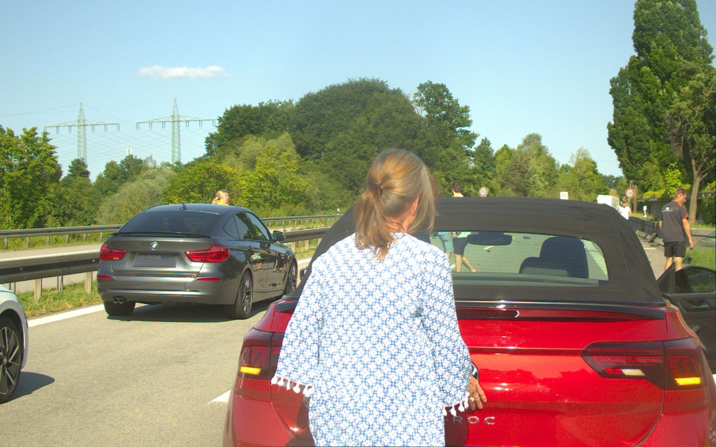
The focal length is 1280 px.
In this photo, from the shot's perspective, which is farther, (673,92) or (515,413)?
(673,92)

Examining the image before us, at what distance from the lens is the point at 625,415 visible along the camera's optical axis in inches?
157

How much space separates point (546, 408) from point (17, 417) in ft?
18.9

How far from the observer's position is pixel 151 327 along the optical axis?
15023 millimetres

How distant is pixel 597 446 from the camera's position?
3984mm

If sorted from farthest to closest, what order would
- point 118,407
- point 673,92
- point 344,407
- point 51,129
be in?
point 51,129
point 673,92
point 118,407
point 344,407

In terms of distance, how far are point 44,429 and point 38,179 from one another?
6522cm

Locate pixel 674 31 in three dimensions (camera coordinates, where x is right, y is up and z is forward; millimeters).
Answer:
(14813, 8682, 59458)

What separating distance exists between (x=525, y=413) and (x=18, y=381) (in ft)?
21.1

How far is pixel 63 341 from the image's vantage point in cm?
1345

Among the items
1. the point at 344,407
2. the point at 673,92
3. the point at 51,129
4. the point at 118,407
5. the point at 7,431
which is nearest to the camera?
the point at 344,407

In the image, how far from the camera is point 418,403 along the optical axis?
359cm

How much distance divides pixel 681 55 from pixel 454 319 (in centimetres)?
5815

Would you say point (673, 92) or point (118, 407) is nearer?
point (118, 407)

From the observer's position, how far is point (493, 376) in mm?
4022

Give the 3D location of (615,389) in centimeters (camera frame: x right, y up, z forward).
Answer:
(82, -54, 402)

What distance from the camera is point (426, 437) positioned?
13.3 feet

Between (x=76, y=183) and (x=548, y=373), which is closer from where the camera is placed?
(x=548, y=373)

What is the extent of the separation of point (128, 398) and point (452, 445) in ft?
20.1

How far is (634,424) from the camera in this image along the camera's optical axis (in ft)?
13.2

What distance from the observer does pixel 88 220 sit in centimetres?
6309

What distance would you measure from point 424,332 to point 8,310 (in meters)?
6.32

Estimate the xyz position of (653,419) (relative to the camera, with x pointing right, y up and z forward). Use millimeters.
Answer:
(929, -622, 3992)
